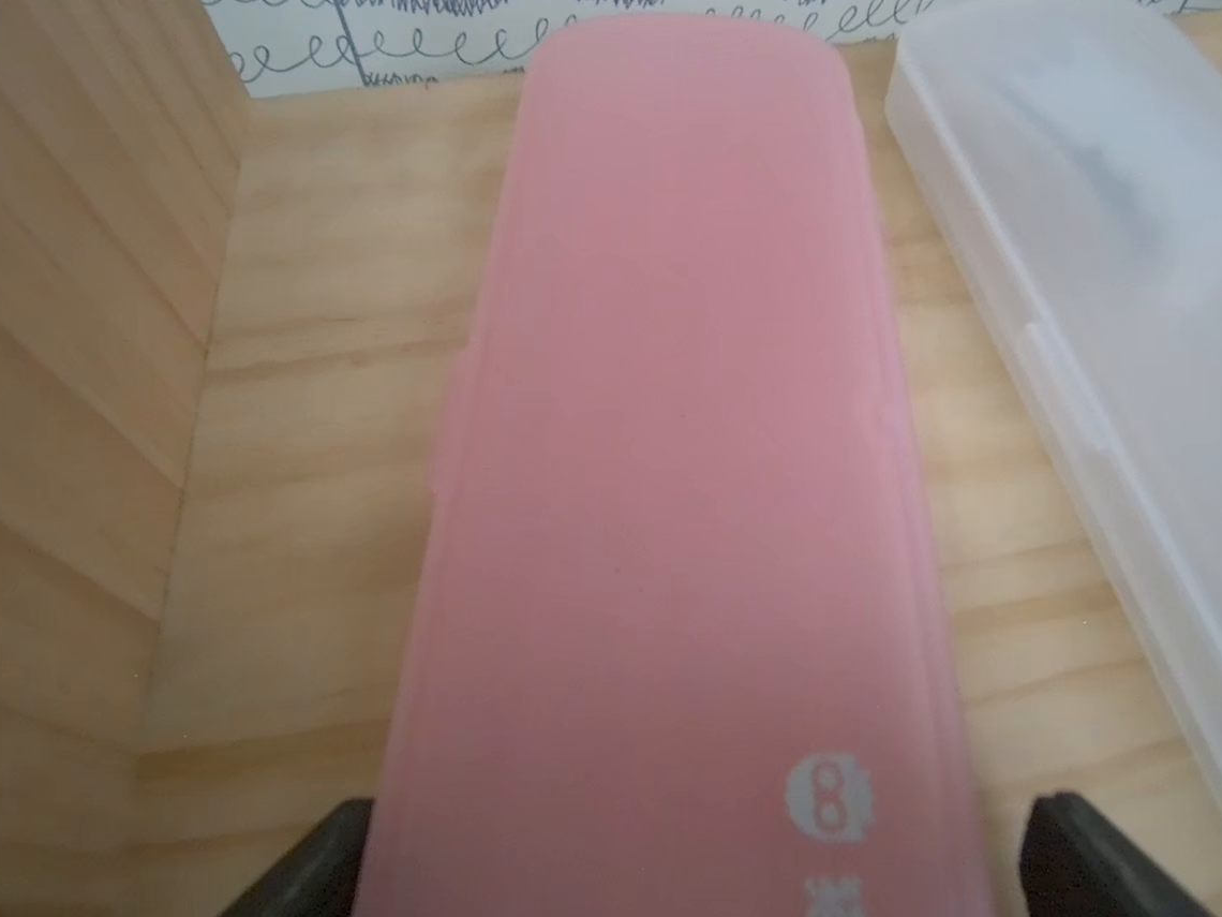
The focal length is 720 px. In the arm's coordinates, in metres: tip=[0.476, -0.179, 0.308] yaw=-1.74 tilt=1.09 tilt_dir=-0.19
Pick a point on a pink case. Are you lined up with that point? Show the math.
Pink case: at (675, 604)
Where the gripper would land if lowered vertically: (710, 837)
Gap right in the picture ≈ -0.004 m
Gap up in the picture ≈ 0.024 m
Picture right, in the arm's axes = (cos(yaw), sin(yaw)) = (cos(-1.74), sin(-1.74)) = (-0.168, -0.986)
Picture up, in the arm's axes = (-sin(yaw), cos(yaw)) = (0.986, -0.168)
Move = gap right × picture right + gap up × picture up = -0.004 × (-0.168, -0.986) + 0.024 × (0.986, -0.168) = (0.024, 0.000) m
Goal = tip + move = (0.476, -0.179) + (0.024, 0.000) = (0.500, -0.179) m
Length of the move = √(0.024² + 0.000²) = 0.024 m
Lined up (within 0.02 m)? 0.024 ≥ 0.02, so no
